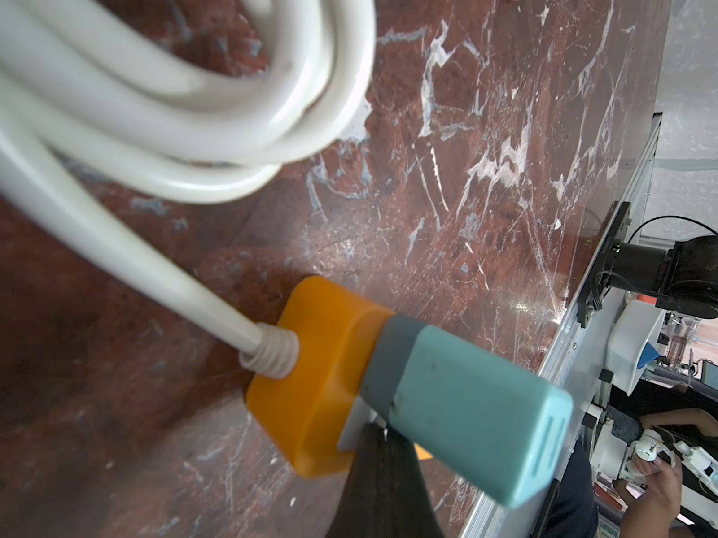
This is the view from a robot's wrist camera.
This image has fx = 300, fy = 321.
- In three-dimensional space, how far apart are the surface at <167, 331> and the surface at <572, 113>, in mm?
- 298 mm
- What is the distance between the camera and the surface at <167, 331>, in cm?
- 8.3 cm
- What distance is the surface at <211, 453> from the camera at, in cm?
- 9.8 cm
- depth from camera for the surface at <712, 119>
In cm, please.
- 46.3 cm
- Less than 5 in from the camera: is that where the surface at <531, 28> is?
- no
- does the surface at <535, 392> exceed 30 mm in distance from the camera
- yes
